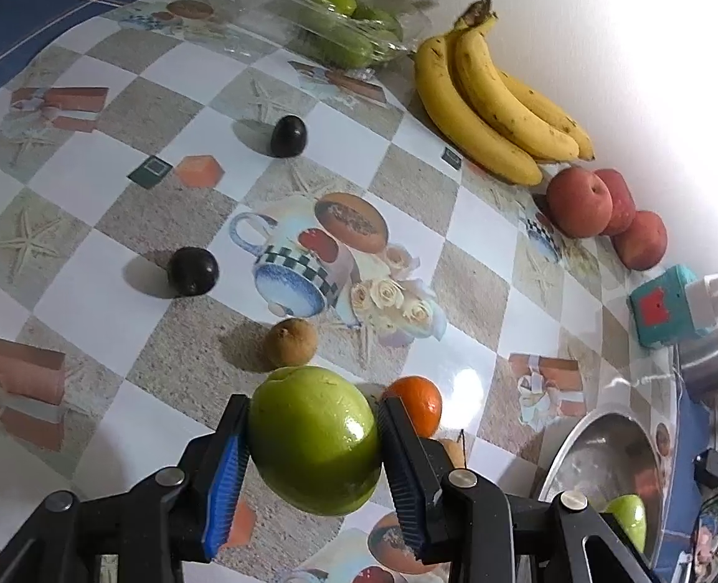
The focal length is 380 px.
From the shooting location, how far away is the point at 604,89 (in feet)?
1.110

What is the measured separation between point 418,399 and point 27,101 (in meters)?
0.344

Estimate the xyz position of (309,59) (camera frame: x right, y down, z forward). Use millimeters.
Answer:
(-40, -218, 310)

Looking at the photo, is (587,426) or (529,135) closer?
(587,426)

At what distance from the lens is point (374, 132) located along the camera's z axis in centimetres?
29.2

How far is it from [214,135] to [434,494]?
0.816ft

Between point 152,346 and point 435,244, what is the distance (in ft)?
0.647

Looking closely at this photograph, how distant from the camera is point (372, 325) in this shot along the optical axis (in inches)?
8.89

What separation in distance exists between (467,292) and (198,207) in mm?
188

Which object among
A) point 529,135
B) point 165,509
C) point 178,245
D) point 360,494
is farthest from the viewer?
point 529,135

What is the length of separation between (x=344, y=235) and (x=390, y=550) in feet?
0.632

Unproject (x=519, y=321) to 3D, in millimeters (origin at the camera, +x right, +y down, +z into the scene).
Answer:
(125, 23, 278)

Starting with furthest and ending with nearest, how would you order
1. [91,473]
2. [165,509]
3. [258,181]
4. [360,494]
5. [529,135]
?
[529,135] → [258,181] → [91,473] → [360,494] → [165,509]

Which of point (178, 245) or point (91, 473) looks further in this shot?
point (178, 245)

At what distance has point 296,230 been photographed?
23.0 cm

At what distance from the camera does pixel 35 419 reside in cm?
12.9

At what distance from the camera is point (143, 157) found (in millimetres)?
206

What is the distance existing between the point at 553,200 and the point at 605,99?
17.1 cm

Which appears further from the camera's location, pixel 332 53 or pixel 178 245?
pixel 332 53

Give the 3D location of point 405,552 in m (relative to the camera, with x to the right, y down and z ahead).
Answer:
(0.031, 0.147, 0.179)

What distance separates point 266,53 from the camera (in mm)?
289

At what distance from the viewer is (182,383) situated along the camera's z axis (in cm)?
17.0

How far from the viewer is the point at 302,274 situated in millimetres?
219
